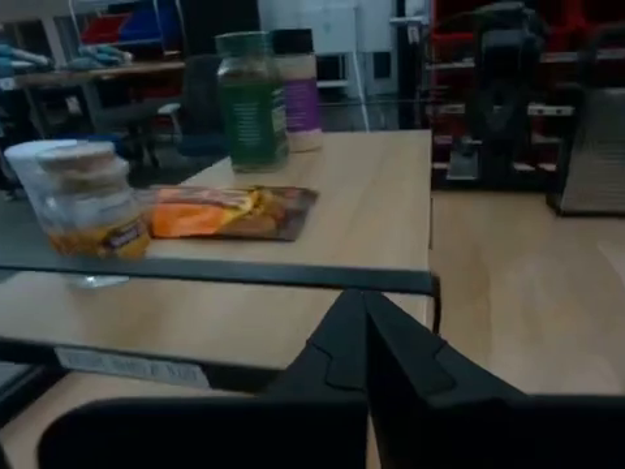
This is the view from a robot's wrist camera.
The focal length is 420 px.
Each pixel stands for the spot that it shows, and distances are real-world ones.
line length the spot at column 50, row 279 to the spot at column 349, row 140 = 33.6cm
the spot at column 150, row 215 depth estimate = 24.6cm
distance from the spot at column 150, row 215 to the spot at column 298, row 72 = 21.5cm
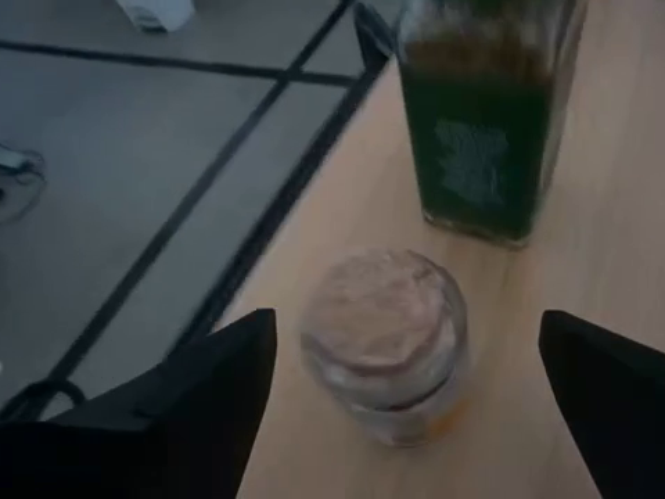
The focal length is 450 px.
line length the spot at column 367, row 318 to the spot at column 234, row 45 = 241.8cm
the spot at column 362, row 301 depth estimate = 10.7cm
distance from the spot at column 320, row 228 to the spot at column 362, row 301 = 8.4cm
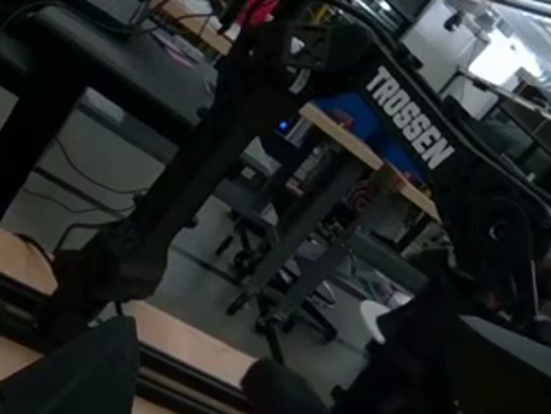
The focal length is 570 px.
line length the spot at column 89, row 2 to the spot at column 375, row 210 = 182.4cm
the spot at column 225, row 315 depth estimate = 266.5cm
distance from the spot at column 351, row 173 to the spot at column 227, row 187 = 71.0cm
